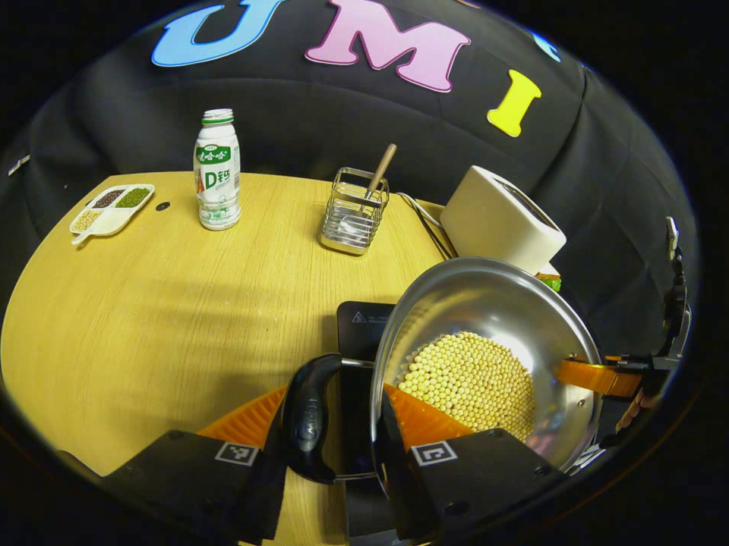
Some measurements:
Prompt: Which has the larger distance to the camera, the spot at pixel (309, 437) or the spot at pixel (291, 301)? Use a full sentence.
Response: From the camera's viewpoint, the farther of the spot at pixel (309, 437) and the spot at pixel (291, 301) is the spot at pixel (291, 301).

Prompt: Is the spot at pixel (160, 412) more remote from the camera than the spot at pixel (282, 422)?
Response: yes

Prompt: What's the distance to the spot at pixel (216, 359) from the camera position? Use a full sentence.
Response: In this image, the depth of the spot at pixel (216, 359) is roughly 189 mm.

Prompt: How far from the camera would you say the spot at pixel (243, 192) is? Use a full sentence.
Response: The distance between the lens and the spot at pixel (243, 192) is 400 mm.

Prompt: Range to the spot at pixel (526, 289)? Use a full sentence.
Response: The spot at pixel (526, 289) has a depth from the camera of 220 mm.

